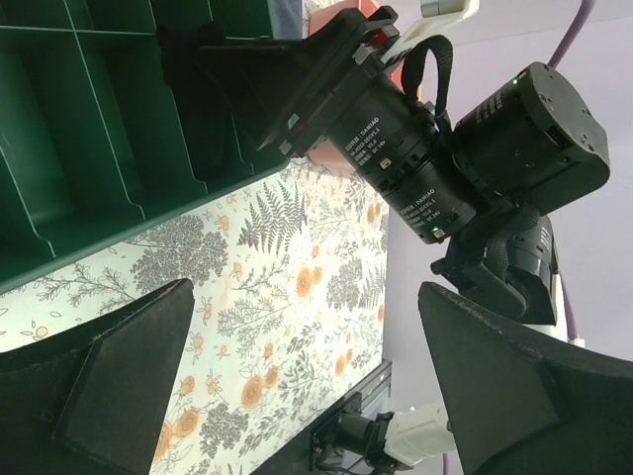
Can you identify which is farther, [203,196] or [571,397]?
[203,196]

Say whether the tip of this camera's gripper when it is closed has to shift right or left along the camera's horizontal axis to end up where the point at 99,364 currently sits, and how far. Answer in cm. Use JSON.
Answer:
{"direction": "left", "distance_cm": 4.4}

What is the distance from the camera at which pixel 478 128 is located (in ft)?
0.693

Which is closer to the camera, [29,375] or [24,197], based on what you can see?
[29,375]

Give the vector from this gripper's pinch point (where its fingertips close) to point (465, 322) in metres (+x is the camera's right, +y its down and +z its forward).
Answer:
(0.044, 0.004, -0.044)

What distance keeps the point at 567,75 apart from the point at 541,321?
0.702 m

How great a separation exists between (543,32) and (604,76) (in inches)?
5.83

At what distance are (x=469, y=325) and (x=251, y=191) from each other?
38.7 centimetres

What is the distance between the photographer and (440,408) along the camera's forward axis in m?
0.513

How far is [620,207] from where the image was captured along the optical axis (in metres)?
0.710

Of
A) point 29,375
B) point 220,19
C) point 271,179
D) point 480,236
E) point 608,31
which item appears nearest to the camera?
point 29,375

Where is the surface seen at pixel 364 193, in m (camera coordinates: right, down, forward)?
(0.110, -0.094, 0.764)

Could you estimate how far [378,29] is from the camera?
8.31 inches

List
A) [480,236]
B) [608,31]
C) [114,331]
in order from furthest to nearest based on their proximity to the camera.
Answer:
[608,31]
[480,236]
[114,331]

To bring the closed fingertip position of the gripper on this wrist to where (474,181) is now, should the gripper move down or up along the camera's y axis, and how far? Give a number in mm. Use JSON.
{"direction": "up", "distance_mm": 52}

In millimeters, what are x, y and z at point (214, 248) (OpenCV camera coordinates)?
(-101, 8, 416)

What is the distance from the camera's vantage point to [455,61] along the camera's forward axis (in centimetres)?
85.1

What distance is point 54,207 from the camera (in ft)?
0.890

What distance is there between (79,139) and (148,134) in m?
0.059

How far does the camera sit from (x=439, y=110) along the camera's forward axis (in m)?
0.235

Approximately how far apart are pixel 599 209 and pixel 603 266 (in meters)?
0.109

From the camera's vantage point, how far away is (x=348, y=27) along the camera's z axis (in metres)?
0.199

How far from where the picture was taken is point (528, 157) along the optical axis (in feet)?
0.653

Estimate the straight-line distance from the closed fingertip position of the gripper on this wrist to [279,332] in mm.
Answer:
403

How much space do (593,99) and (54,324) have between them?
910 mm

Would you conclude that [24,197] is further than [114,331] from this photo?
Yes

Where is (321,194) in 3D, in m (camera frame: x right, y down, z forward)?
(0.021, -0.074, 0.616)
